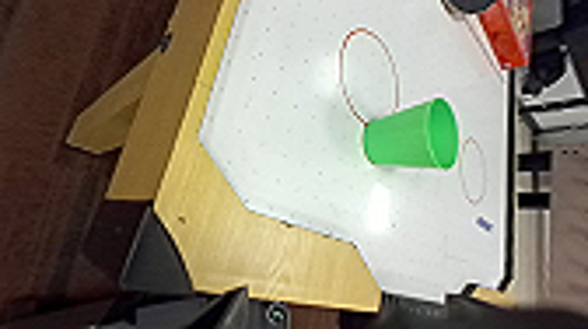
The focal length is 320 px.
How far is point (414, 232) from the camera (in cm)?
43.5
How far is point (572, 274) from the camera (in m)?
1.566
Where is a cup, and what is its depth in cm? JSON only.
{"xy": [414, 138], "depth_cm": 31.4}
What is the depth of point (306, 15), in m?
0.323
